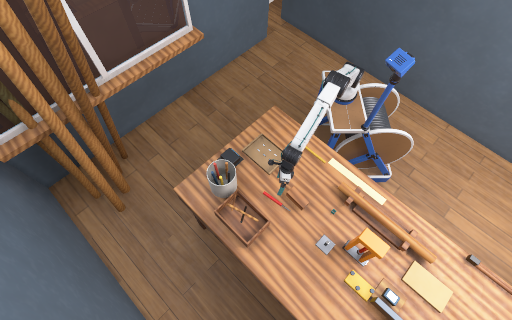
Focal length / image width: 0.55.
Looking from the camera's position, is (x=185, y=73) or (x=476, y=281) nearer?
(x=476, y=281)

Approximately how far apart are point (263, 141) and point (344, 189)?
58.7 cm

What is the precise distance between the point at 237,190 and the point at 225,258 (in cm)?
87.0

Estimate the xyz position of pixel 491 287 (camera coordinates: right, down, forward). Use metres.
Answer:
(1.219, 0.660, 1.488)

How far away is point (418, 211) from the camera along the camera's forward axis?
246.0cm

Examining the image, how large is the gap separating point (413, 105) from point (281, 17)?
6.231 ft

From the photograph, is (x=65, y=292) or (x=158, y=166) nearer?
(x=65, y=292)

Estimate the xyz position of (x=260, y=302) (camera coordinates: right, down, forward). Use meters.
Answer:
(0.033, 1.043, 2.104)

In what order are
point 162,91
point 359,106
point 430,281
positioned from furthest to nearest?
point 162,91, point 359,106, point 430,281

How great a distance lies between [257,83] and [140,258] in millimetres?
2029

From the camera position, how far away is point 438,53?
2.541 metres

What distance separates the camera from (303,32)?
3505 millimetres

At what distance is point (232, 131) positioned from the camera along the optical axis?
280.3 cm

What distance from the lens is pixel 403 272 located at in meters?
1.513

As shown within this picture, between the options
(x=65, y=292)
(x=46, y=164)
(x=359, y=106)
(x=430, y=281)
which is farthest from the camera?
(x=46, y=164)

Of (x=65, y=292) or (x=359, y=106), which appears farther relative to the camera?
(x=359, y=106)

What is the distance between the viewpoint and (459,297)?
146.2 cm

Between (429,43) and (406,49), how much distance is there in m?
0.213

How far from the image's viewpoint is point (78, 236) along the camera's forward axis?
2.172 m

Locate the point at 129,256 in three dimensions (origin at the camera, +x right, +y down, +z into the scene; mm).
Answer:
(-983, 750, 2235)

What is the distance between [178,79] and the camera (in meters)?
2.807

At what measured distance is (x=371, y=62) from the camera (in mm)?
3090

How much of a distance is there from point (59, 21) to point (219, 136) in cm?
155.3
